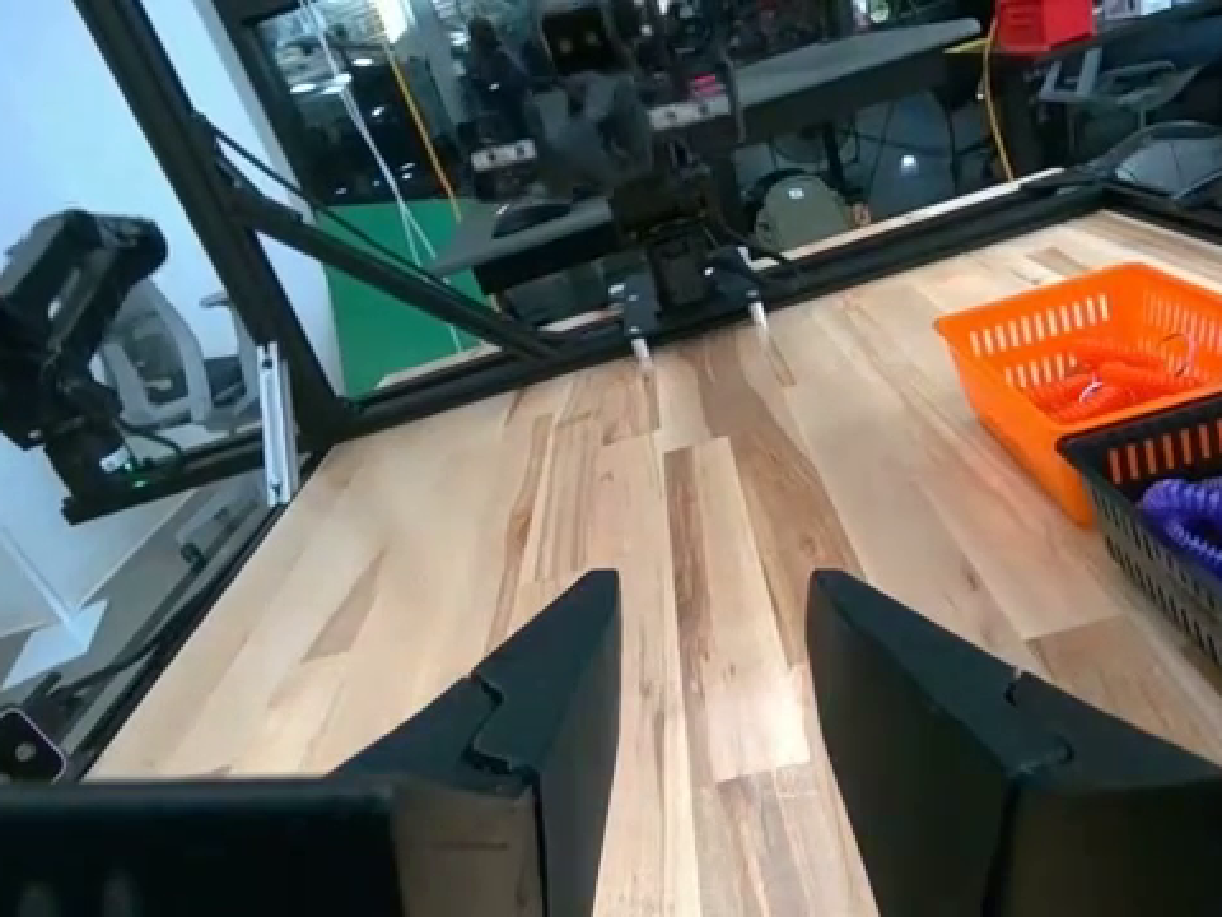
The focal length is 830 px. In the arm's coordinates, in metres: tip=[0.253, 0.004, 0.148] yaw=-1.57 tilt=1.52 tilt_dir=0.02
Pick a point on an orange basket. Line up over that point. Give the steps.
Orange basket: pixel (1129, 304)
Where the gripper would land: below the image
Error right in the image: about 0.219 m
Error up in the image: about 0.340 m
Image right, in the arm's axes = (cos(yaw), sin(yaw)) = (cos(-1.57), sin(-1.57)) = (0.001, -1.000)
Image up, in the arm's axes = (-sin(yaw), cos(yaw)) = (1.000, 0.001)
Move = error right * image right + error up * image up = 0.219 * (0.001, -1.000) + 0.340 * (1.000, 0.001) = (0.340, -0.219) m
New position = tip + move = (0.253, 0.004) + (0.340, -0.219) = (0.593, -0.215) m
Length of the move = sqrt(0.340^2 + (-0.219)^2) = 0.404 m
Lined up before the move (within 0.02 m)? 0.404 >= 0.02, so no
